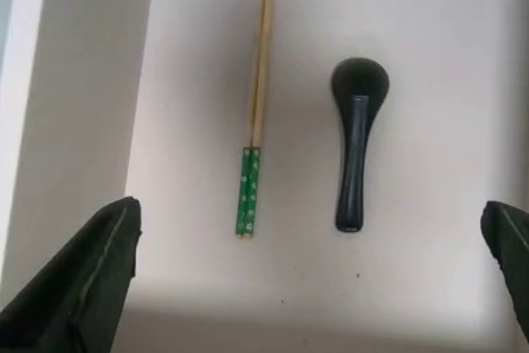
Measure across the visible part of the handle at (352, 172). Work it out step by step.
Physical size ≈ 10.8 cm
Edge pixels: (349, 231), (356, 97)
Size in pixels = √((356 − 349)² + (231 − 97)²) = 134 px
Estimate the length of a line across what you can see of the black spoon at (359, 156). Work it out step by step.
Physical size ≈ 14.0 cm
Edge pixels: (359, 59), (359, 230)
Size in pixels = 230 − 59 = 171 px
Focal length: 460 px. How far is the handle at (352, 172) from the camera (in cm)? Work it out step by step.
Depth = focal length × physical size ÷ size in pixels = 460 × 10.8 ÷ 134 = 37.1 cm
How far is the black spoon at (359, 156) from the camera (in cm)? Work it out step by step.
Depth = focal length × physical size ÷ size in pixels = 460 × 14.0 ÷ 171 = 37.7 cm
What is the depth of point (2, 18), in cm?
41.5
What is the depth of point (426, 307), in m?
0.365
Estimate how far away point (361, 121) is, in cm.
36.3
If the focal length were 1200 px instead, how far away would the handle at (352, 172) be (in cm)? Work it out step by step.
Depth = focal length × physical size ÷ size in pixels = 1200 × 10.8 ÷ 134 = 96.7 cm
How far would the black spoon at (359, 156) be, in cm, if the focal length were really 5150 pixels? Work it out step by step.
Depth = focal length × physical size ÷ size in pixels = 5150 × 14.0 ÷ 171 = 421.6 cm
